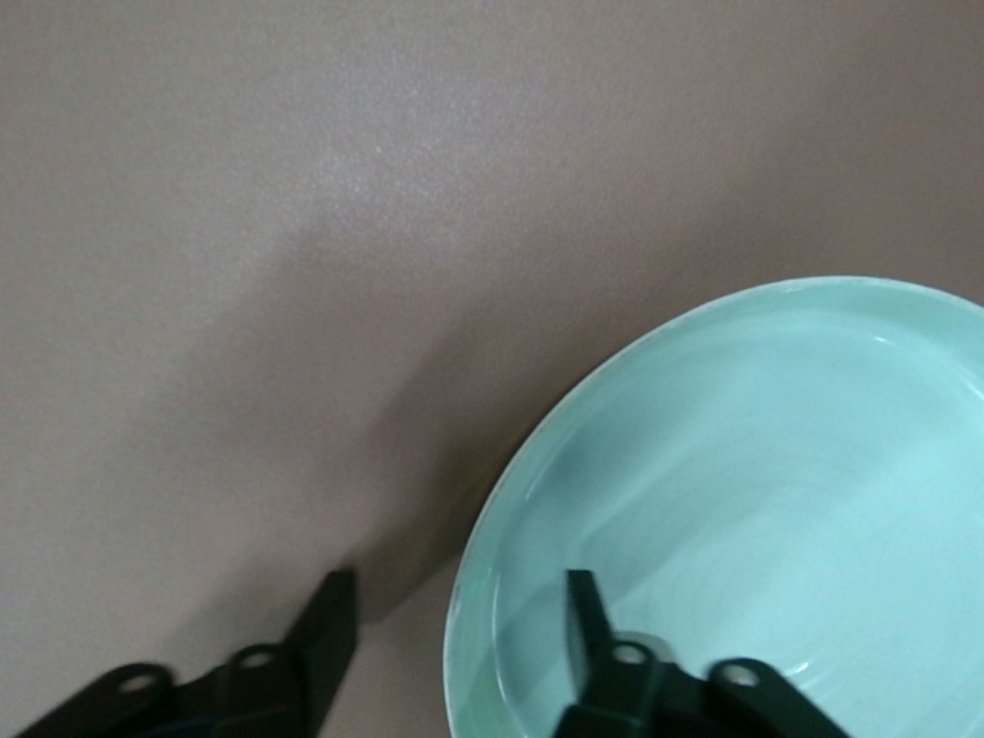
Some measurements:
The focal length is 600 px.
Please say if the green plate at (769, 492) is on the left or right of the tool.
right
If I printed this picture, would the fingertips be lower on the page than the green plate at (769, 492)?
yes
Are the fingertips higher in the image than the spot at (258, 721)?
yes
